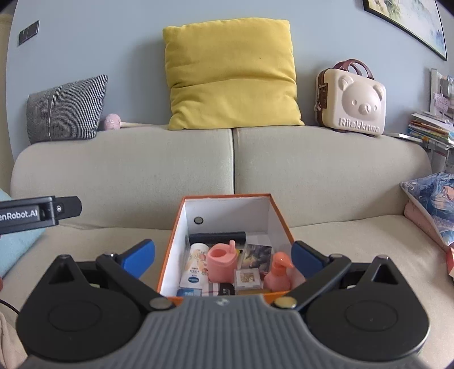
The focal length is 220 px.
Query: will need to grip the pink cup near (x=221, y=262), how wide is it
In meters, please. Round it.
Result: 0.06 meters
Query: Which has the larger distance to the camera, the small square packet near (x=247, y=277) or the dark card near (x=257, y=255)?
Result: the dark card
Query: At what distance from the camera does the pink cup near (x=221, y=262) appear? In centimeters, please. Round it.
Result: 37 centimeters
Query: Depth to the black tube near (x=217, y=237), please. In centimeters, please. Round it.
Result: 48 centimeters
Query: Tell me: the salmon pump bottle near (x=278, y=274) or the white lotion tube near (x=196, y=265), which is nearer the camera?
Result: the salmon pump bottle
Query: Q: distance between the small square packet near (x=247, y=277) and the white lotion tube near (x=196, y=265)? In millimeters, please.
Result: 127 millimeters
